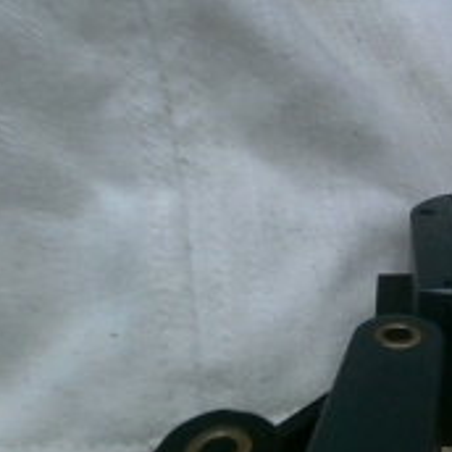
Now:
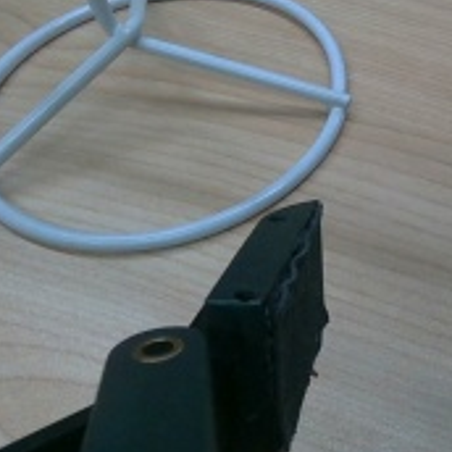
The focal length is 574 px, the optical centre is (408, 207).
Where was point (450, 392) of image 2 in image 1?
out of view
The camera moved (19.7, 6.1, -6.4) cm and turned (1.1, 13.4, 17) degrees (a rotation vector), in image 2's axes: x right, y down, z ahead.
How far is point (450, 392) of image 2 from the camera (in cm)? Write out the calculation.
In image 1: out of view, so can't triangulate
Depth ≈ 14.7 cm
